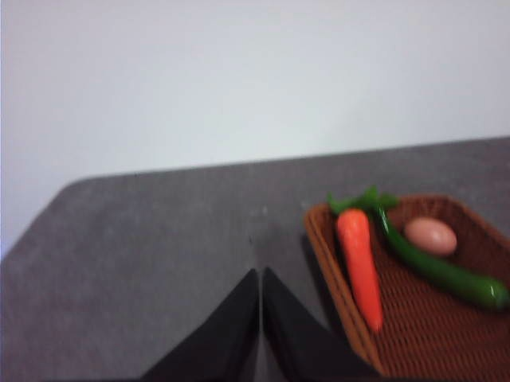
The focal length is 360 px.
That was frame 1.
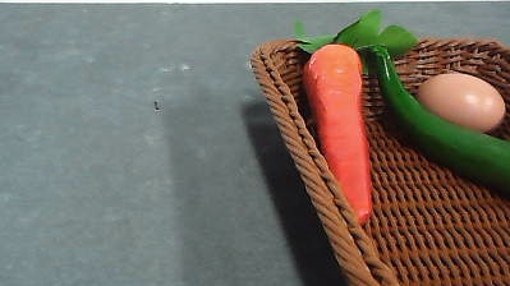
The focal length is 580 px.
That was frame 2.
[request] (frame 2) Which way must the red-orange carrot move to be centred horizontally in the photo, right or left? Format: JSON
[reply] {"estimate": "left"}
